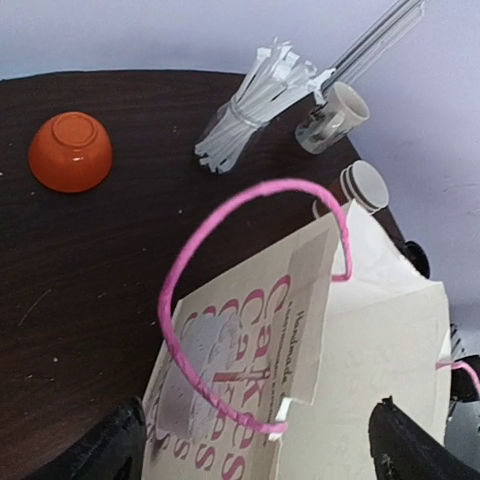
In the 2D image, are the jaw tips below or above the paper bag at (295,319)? below
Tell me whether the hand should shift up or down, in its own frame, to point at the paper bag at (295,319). down
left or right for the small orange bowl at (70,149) left
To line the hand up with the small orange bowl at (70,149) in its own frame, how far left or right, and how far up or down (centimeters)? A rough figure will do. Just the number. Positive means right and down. (-22, -5)
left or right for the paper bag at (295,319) right
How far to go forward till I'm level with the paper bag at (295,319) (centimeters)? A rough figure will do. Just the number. 8
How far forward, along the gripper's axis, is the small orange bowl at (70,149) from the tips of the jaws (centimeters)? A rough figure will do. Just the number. 29
